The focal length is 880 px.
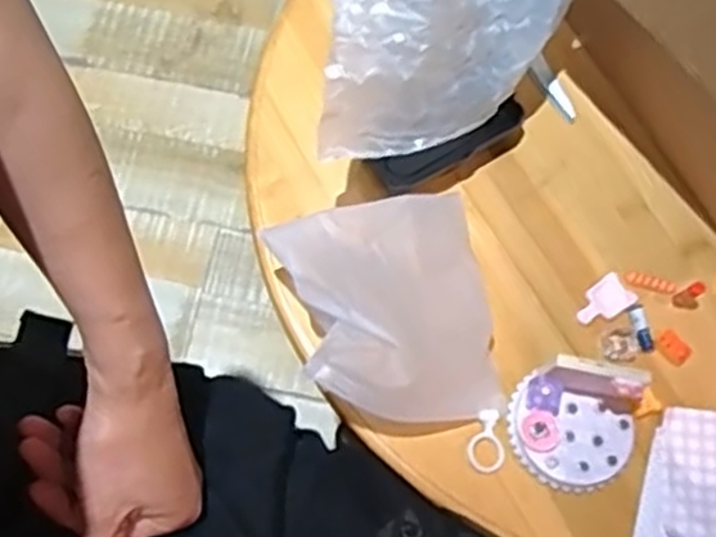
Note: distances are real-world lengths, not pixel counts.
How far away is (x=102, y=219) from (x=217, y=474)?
7.10 inches

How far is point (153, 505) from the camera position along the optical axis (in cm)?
45.1

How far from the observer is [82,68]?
117.4 cm

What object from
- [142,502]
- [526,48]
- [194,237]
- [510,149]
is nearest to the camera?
[142,502]

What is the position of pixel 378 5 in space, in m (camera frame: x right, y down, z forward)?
(0.012, -0.150, 0.496)

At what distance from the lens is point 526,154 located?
61.6 centimetres

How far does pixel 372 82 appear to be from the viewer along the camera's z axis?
1.652 feet

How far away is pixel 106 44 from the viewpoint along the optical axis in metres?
1.207

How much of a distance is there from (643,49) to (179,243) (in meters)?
0.664

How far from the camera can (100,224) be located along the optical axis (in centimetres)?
40.1

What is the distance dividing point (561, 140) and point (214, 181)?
61.2 cm

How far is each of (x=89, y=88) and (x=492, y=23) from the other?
780 millimetres

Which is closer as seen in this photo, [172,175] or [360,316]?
[360,316]

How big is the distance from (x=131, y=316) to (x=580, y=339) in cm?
29.4

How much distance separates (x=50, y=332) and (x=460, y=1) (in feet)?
1.075

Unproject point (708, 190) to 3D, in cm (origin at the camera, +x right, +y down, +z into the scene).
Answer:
(23.4, -5.2, 59.5)

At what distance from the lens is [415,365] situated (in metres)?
0.501

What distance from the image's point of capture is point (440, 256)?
0.555m

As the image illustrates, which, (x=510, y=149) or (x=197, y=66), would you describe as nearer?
(x=510, y=149)

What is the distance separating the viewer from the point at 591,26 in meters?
0.625

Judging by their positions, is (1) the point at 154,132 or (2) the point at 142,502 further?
(1) the point at 154,132

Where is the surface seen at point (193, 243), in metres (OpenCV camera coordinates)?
(-0.209, -0.032, 1.105)

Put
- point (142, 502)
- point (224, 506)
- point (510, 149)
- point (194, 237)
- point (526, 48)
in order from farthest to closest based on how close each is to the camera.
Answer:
point (194, 237), point (510, 149), point (526, 48), point (224, 506), point (142, 502)
